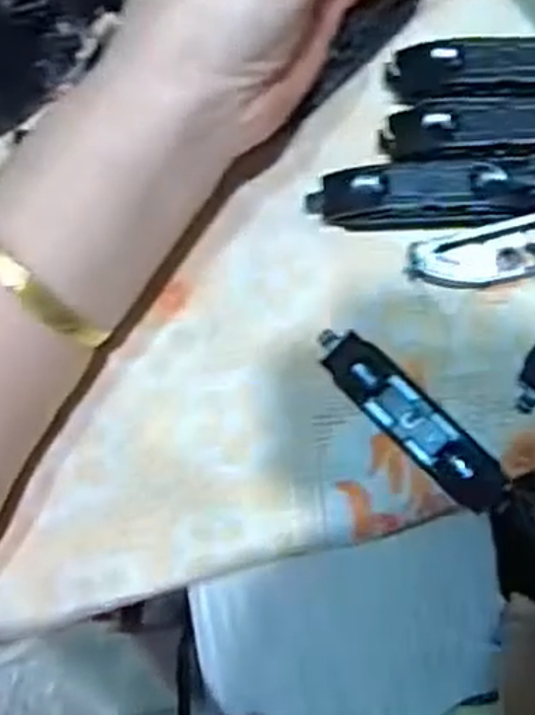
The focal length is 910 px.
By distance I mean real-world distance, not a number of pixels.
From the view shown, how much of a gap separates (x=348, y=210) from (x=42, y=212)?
0.097m

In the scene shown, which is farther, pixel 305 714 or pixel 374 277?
pixel 305 714

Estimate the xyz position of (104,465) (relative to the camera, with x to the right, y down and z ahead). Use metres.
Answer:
(-0.056, 0.039, 0.334)

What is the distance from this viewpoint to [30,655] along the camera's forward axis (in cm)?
69.7

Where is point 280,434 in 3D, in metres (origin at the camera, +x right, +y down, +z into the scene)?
(0.005, 0.027, 0.313)

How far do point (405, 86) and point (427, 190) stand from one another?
40mm

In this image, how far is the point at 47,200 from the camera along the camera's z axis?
27.6 cm

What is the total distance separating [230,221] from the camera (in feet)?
1.076

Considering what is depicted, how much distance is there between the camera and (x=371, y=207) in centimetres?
30.5

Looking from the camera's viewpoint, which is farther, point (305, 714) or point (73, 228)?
point (305, 714)

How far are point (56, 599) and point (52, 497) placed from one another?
3.5 cm

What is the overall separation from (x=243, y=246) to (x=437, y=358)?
0.258ft

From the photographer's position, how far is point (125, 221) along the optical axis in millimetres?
278

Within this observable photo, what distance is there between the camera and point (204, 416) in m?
0.322

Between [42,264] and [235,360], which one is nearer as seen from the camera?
[42,264]

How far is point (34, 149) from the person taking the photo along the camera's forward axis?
0.911 ft

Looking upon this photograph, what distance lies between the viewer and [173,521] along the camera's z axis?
325mm

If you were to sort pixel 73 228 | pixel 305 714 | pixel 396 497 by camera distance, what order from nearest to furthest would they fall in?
pixel 73 228, pixel 396 497, pixel 305 714

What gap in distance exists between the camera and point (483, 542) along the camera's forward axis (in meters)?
0.409

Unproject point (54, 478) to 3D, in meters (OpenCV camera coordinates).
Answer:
(-0.074, 0.043, 0.336)

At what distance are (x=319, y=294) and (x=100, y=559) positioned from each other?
0.397ft

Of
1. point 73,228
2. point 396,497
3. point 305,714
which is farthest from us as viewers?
point 305,714

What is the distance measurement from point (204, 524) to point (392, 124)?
151 millimetres
